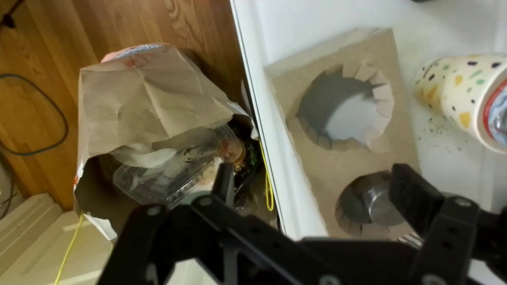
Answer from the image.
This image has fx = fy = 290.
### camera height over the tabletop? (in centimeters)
It's 32.4 cm up.

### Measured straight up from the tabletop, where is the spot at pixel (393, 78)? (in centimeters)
It's 8.0 cm up.

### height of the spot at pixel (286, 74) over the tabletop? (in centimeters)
It's 8.0 cm up.

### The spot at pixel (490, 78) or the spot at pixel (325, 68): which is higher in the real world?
The spot at pixel (490, 78) is higher.

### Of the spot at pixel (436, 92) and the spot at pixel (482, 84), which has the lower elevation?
The spot at pixel (436, 92) is lower.

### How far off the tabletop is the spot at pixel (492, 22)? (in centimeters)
It's 0.0 cm up.

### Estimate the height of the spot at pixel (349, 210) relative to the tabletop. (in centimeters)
It's 6.4 cm up.

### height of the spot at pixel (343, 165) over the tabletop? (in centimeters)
Its height is 8.0 cm.

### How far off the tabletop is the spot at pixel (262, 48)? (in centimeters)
It's 0.0 cm up.

